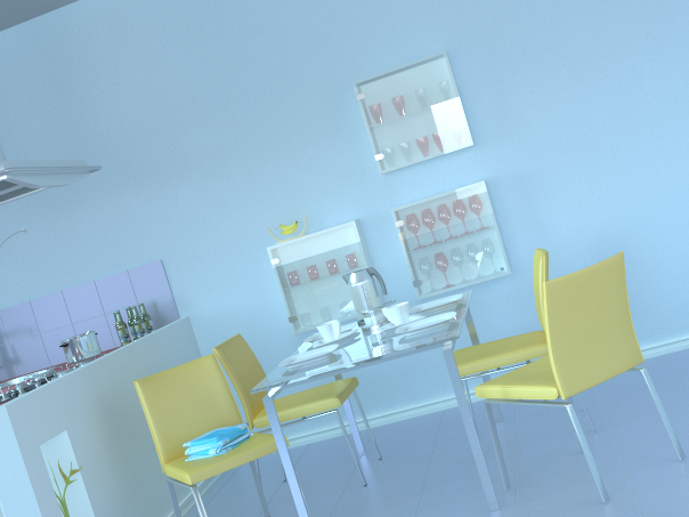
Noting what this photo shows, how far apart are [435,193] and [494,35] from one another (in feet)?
2.54

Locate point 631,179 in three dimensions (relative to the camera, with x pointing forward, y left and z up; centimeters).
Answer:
(478, -131, 36)

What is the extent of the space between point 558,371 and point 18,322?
10.7ft

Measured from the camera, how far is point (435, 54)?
4.71m

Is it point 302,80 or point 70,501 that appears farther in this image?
point 302,80

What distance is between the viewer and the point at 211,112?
506cm

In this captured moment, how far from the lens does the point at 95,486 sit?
3.68 metres

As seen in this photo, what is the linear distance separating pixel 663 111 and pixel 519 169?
0.68 m

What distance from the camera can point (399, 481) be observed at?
398 cm

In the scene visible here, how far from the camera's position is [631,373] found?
463cm

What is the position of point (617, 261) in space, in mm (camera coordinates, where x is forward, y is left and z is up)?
(3224, -848, -13)

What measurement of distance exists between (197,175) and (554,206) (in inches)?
69.1

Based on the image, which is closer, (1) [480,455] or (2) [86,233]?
(1) [480,455]

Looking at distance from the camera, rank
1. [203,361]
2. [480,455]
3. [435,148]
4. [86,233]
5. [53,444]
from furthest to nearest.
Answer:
[86,233]
[435,148]
[203,361]
[53,444]
[480,455]

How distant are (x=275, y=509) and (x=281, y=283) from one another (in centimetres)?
123

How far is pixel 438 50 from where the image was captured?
4.86m

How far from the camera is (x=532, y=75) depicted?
4.81 meters

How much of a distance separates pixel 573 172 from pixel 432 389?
123cm

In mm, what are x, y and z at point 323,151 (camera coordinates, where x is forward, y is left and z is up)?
(4994, 106, 525)

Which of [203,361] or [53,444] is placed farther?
[203,361]

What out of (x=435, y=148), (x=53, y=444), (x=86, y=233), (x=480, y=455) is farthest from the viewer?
(x=86, y=233)

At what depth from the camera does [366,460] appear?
4454mm

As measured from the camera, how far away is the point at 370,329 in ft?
13.3
